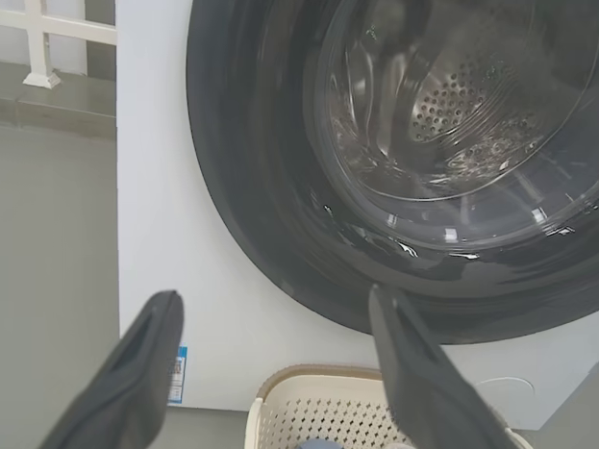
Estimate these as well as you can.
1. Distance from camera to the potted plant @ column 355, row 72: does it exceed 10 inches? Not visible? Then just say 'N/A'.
N/A
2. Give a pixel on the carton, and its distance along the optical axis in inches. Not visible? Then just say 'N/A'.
N/A
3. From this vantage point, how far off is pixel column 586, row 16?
~15.7 inches.
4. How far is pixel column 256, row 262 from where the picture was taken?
~17.0 inches.
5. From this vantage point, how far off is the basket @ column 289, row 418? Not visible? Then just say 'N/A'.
~22.4 inches.
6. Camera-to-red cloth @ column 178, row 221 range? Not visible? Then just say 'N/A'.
N/A
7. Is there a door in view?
Yes.
